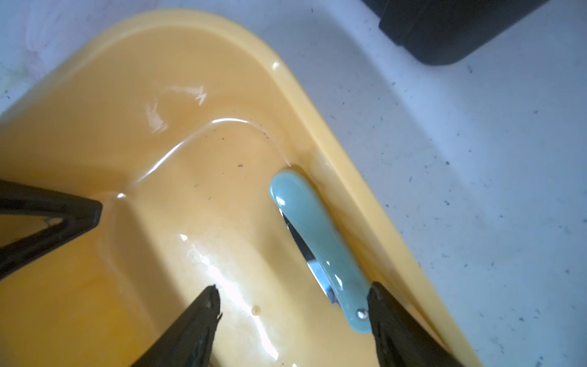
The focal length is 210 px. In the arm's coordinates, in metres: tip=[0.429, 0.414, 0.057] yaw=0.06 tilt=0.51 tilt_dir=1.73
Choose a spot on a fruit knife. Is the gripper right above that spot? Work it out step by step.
Fruit knife: pixel (314, 242)
Going straight down, the gripper lands at: (294, 272)
Offset right in the image ≈ 0.011 m
Offset up in the image ≈ 0.019 m
Image right, in the arm's axes = (cos(yaw), sin(yaw)) = (cos(0.06), sin(0.06)) = (0.998, 0.060)
Image up, in the arm's axes = (-sin(yaw), cos(yaw)) = (-0.060, 0.998)
Move = offset right × image right + offset up × image up = 0.011 × (0.998, 0.060) + 0.019 × (-0.060, 0.998) = (0.010, 0.020) m
Target = tip + move = (0.429, 0.414) + (0.010, 0.020) = (0.439, 0.434) m
Distance to move = √(0.010² + 0.020²) = 0.022 m
Lined up (within 0.02 m)? 0.022 ≥ 0.02, so no
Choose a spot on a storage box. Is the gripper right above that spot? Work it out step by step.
Storage box: pixel (95, 79)
Going straight down, the gripper lands at: (294, 272)
Offset right in the image ≈ -0.071 m
Offset up in the image ≈ 0.082 m
Image right, in the arm's axes = (cos(yaw), sin(yaw)) = (cos(0.06), sin(0.06)) = (0.998, 0.060)
Image up, in the arm's axes = (-sin(yaw), cos(yaw)) = (-0.060, 0.998)
Move = offset right × image right + offset up × image up = -0.071 × (0.998, 0.060) + 0.082 × (-0.060, 0.998) = (-0.076, 0.078) m
Target = tip + move = (0.429, 0.414) + (-0.076, 0.078) = (0.353, 0.492) m
Distance to move = √((-0.076)² + 0.078²) = 0.109 m
Lined up (within 0.02 m)? 0.109 ≥ 0.02, so no
